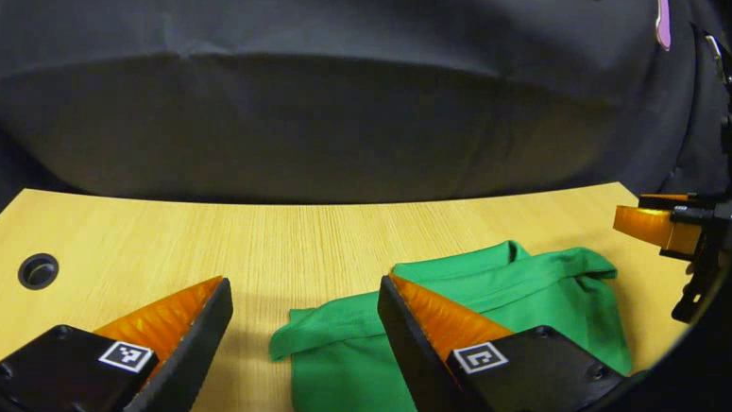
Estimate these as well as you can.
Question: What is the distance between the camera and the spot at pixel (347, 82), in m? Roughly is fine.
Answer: About 0.25 m from the camera.

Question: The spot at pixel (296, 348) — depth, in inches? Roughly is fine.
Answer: Its depth is about 8 in.

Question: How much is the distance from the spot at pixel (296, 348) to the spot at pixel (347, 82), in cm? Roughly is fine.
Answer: About 26 cm apart.

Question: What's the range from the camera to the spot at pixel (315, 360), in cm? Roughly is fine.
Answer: It's about 21 cm away.

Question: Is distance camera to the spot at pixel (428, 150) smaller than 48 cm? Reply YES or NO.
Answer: YES

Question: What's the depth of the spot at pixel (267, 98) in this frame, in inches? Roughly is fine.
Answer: 10 in, roughly.

